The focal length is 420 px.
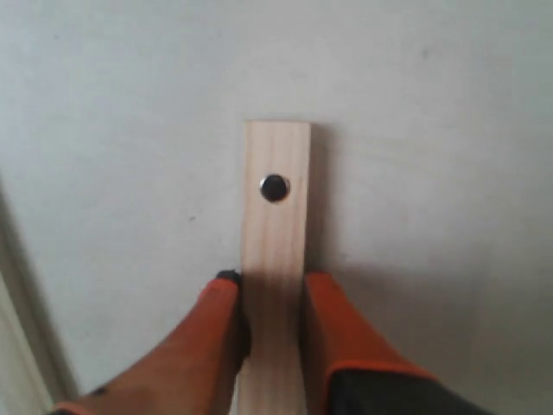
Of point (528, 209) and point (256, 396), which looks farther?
point (528, 209)

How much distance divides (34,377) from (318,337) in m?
0.102

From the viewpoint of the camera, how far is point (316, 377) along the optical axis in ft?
0.228

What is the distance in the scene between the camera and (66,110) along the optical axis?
4.53 inches

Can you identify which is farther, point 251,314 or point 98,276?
point 98,276

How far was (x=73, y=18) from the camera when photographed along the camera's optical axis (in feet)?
0.359

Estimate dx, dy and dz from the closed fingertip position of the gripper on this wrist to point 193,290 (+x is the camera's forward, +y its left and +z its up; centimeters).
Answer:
(0.7, 2.4, 0.2)

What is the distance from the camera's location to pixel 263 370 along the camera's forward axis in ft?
0.232

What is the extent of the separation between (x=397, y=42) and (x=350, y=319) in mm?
70

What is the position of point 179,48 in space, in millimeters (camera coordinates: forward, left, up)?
(111, 25, 36)

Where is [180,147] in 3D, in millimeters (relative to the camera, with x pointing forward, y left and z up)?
(117, 26, 12)

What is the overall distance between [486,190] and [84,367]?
0.131 m

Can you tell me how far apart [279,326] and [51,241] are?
0.073 metres

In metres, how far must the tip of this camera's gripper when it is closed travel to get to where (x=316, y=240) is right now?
0.021

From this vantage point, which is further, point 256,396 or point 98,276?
point 98,276

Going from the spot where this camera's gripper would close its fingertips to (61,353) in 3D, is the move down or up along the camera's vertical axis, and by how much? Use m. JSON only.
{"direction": "down", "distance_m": 0.019}

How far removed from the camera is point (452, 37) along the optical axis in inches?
4.28

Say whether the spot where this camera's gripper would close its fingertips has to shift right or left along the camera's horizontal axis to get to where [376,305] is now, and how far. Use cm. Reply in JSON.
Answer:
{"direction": "right", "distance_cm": 3.0}

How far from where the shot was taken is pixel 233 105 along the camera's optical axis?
0.374 ft

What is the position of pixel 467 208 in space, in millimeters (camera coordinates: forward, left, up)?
(120, -54, -5)

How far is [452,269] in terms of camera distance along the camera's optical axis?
0.124 meters

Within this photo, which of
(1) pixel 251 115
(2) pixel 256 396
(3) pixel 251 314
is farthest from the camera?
(1) pixel 251 115

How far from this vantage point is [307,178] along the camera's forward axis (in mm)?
103

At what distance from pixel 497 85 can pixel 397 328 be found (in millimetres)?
74

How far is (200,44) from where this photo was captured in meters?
0.111

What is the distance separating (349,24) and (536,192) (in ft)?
0.222

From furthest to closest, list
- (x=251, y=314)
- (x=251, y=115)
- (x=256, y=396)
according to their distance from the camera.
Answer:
(x=251, y=115)
(x=251, y=314)
(x=256, y=396)
